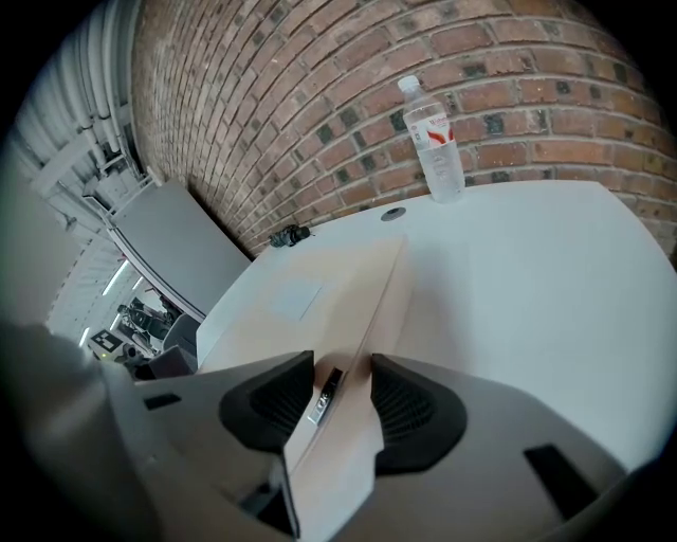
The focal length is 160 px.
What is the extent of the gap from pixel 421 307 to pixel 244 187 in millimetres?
817

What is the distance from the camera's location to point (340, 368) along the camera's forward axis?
0.343 feet

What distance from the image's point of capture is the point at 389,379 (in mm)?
84

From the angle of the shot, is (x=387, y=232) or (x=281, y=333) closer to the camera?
(x=281, y=333)

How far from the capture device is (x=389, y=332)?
0.431ft

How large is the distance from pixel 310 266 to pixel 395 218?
227 mm

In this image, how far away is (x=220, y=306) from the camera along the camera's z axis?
603mm

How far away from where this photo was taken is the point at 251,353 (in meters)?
0.14

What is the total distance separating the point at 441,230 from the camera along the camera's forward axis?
0.22 metres

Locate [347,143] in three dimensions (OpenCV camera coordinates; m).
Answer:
(0.017, -0.323, 0.327)

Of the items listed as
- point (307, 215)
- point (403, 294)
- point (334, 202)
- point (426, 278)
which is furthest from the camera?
point (307, 215)

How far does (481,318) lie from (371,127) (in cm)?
40.5

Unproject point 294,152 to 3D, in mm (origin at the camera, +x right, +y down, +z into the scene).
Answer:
(-137, -366, 400)

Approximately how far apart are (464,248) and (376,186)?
297 millimetres

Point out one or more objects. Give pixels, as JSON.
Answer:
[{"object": "brick wall", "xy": [317, 95]}]

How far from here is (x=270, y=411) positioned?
6.2 centimetres

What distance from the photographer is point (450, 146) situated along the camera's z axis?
0.607ft

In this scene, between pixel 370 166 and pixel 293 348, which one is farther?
pixel 370 166
